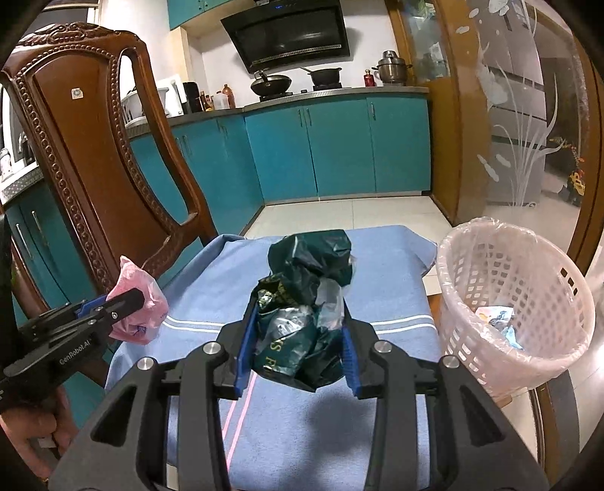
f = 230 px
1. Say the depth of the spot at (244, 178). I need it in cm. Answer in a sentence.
Looking through the camera, the spot at (244, 178) is about 144.9 cm away.
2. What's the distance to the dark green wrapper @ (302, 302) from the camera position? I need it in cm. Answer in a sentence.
Looking through the camera, the dark green wrapper @ (302, 302) is about 10.3 cm away.
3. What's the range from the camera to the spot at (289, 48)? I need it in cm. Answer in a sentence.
From the lens, the spot at (289, 48) is about 137.0 cm away.
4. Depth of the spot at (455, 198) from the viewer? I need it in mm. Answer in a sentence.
The spot at (455, 198) is at a depth of 1075 mm.
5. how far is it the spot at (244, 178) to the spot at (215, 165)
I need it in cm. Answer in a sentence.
As the crow flies, the spot at (244, 178) to the spot at (215, 165) is 33.1 cm.
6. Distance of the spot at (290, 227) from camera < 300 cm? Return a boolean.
True
